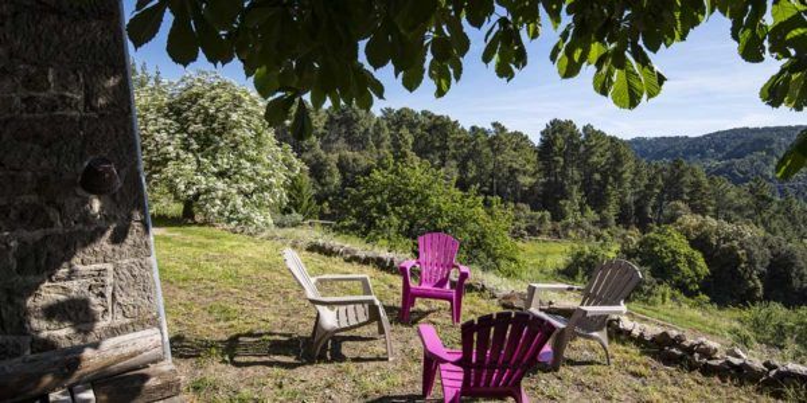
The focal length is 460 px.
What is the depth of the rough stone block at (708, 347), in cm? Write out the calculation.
Edge pixels: (696, 346), (719, 354)
Actual size: about 21.2 cm
Apparent size = sqrt((719 - 696)^2 + (354 - 346)^2) = 24 px
Distance from the camera = focal length * actual size / apparent size = 460 * 21.2 / 24 = 406.3 cm
